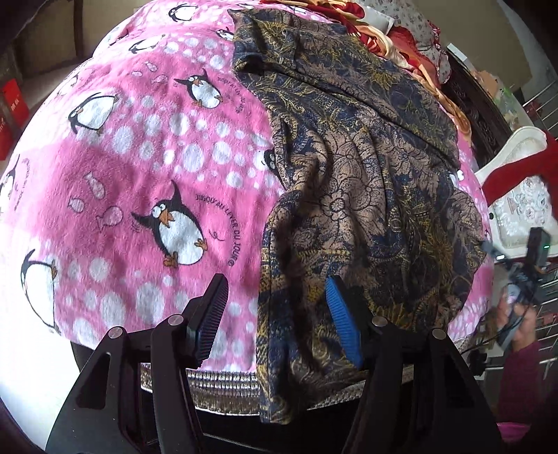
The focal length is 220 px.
Find the distance between the pink penguin blanket located at (140,168) and the camera.
12.8 cm.

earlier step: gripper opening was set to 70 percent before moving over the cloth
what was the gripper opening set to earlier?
it was set to 70 percent.

Which of the two, the spot at (99,300) or the spot at (202,122), is further from the camera?
The spot at (202,122).

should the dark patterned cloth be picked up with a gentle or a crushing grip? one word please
gentle

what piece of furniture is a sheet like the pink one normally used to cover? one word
bed

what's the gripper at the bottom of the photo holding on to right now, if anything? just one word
nothing

Answer this for the image: the spot at (420,115) closer to the camera than the spot at (204,386)? Yes or no?
No.

In this image, is the spot at (216,234) over 6 cm away from the camera? Yes or no?
Yes.

